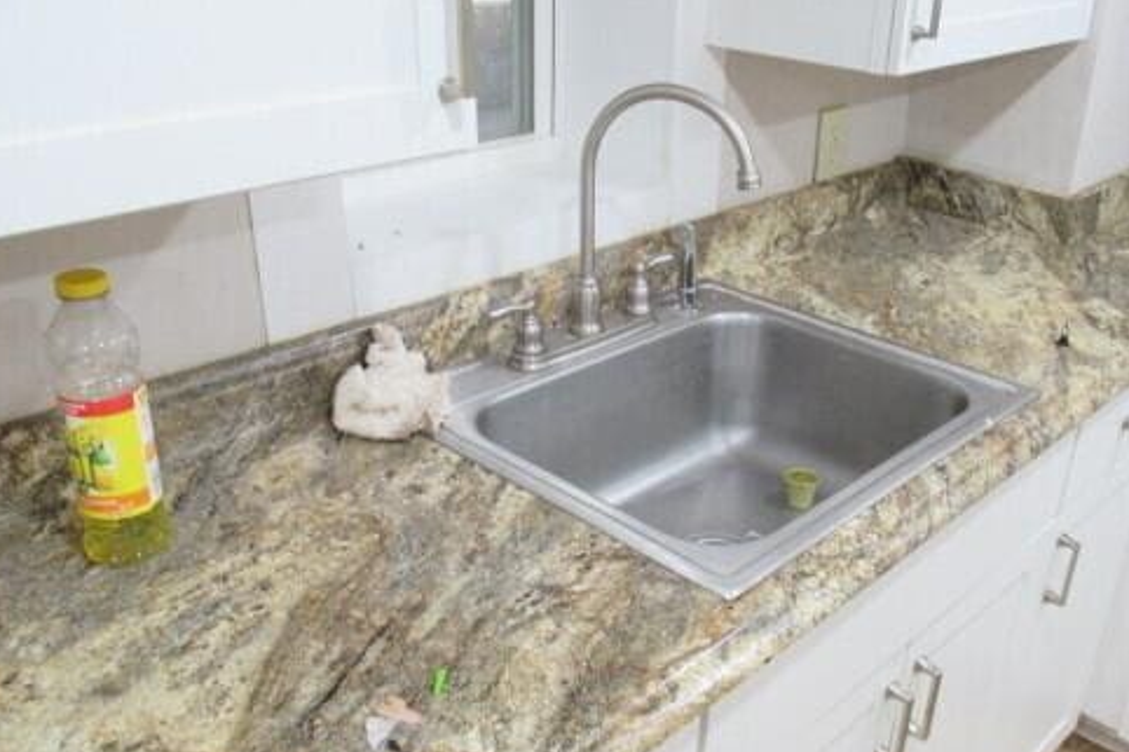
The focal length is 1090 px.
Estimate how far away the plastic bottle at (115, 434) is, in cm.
94.3
